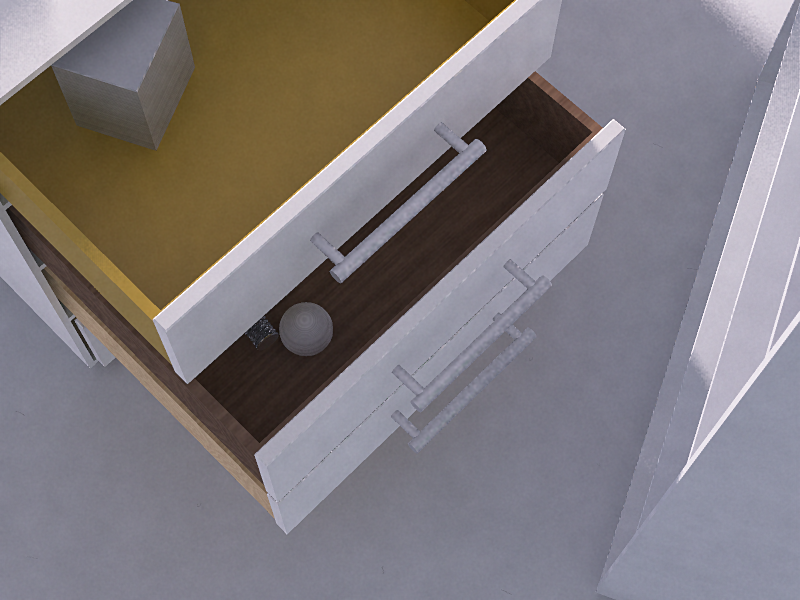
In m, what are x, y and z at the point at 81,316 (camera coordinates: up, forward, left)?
(-0.013, 1.151, 0.260)

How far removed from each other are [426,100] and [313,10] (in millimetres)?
182

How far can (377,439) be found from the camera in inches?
44.18

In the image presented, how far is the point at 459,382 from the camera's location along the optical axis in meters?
1.287

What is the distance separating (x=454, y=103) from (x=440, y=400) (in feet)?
1.325

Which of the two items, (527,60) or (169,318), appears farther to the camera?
(527,60)

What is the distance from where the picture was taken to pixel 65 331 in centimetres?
121.6

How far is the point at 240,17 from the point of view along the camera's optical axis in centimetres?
103.8

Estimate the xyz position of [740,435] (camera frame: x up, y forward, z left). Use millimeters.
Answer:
(-73, 759, -183)

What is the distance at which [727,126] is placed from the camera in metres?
1.388

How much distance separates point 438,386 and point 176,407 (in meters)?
0.227

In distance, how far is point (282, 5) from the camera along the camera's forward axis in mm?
1043

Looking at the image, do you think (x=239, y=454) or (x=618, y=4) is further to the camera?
(x=618, y=4)

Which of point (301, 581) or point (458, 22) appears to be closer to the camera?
point (458, 22)

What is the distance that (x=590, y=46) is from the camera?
142.1 centimetres

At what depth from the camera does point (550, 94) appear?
105.0 centimetres

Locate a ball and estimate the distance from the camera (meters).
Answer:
(306, 329), 1.022 meters

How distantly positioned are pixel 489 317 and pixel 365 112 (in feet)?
0.681
